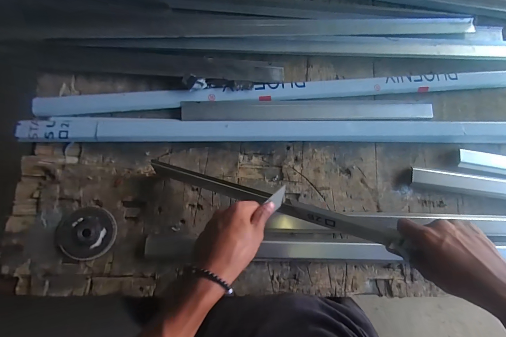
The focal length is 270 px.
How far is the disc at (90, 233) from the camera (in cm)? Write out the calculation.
Edges: (55, 233), (117, 233)
Physical size: about 11.4 cm
Size in pixels = 117 - 55 = 62 px
Distance = focal length * physical size / size in pixels = 270 * 11.4 / 62 = 49.6 cm
